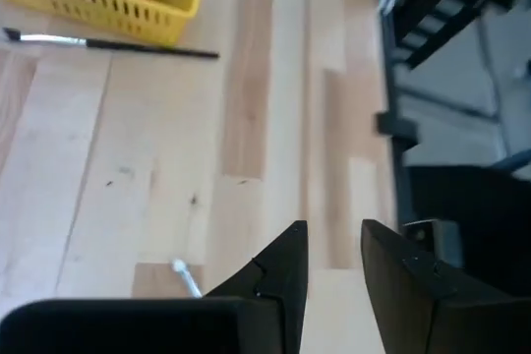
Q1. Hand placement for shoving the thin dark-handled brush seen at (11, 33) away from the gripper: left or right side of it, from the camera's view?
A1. Right.

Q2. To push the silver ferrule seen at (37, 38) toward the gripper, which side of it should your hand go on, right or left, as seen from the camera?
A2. Left.

